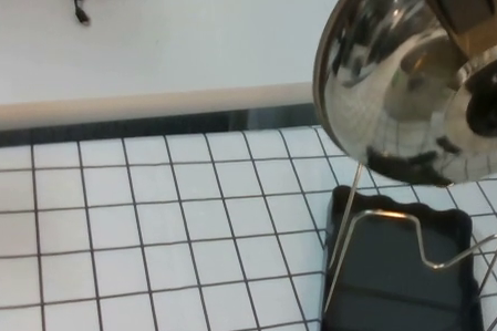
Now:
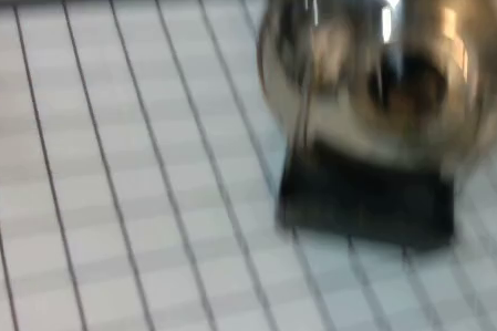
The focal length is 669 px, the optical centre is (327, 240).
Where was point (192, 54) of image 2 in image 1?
[235, 188]
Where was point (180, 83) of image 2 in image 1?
[224, 214]
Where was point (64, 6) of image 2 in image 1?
[123, 142]
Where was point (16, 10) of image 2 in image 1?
[79, 146]
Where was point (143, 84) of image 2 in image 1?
[189, 215]
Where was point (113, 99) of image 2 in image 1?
[161, 228]
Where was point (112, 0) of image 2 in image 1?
[166, 138]
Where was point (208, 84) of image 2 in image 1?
[249, 216]
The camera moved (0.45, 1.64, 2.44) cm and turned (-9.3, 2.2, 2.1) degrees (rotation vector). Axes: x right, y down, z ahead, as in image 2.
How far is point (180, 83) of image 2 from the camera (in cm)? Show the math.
Same point in image 1: (224, 214)
Lens distortion: small
Corrected for the turn = (224, 214) rotated by (9.3, -2.2, -2.1) degrees = (192, 107)
Parallax in y = 107 − 83 = 24 px
Pixels from centre = 107 − 240 = -133 px
Depth = (focal length × move down − pixels from centre × move ahead) / parallax = (669 × 1.64 − (-133) × 2.44) / 24 = (1097.16 − (-324.52)) / 24 = 1421.68 / 24 = 59.2 cm
